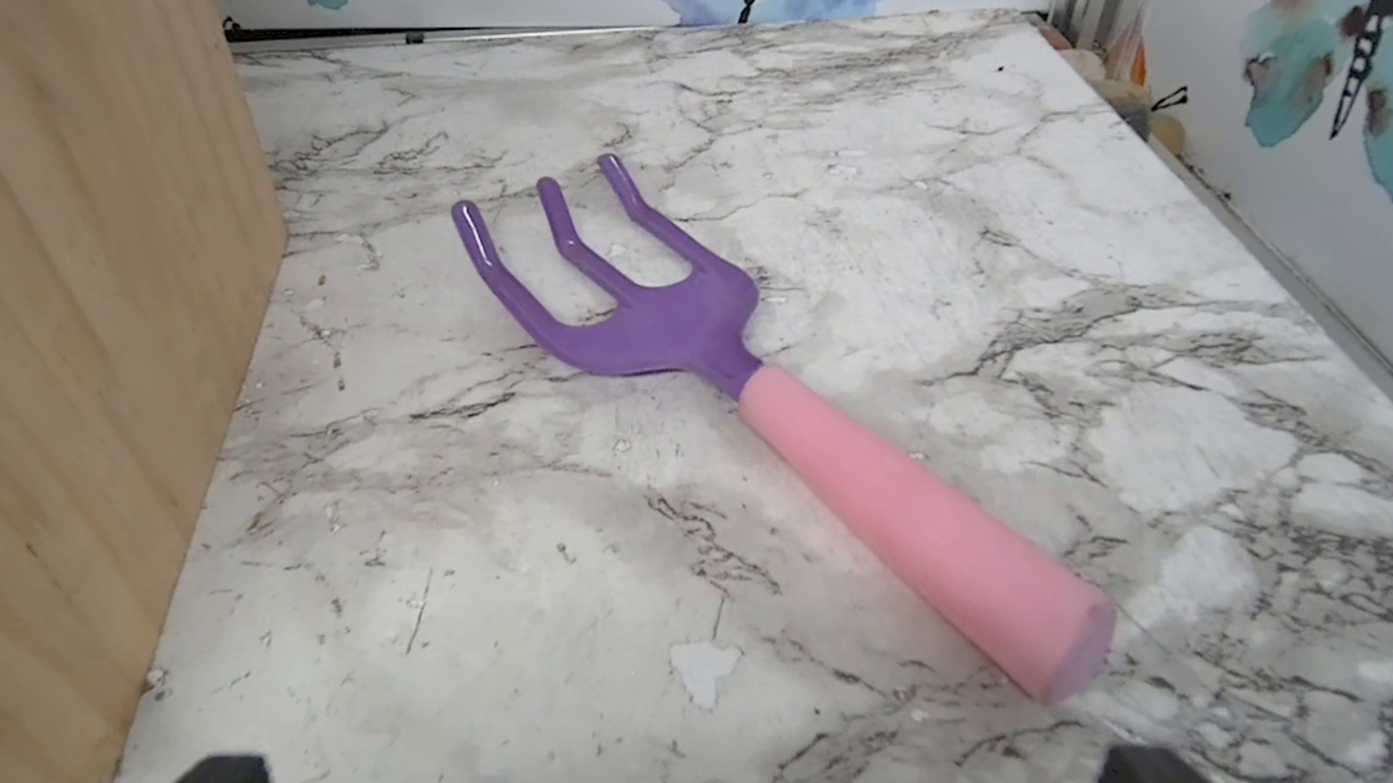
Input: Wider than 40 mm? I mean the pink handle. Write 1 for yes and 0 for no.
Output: 0
